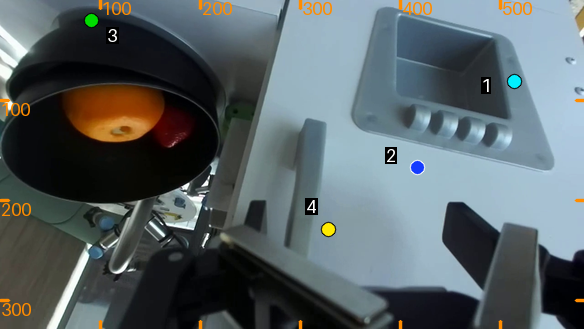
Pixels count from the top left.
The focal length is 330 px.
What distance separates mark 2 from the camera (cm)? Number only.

22.0

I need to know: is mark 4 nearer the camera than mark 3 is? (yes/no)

Yes.

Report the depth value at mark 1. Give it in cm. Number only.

26.3

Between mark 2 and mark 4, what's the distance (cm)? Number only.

7.6

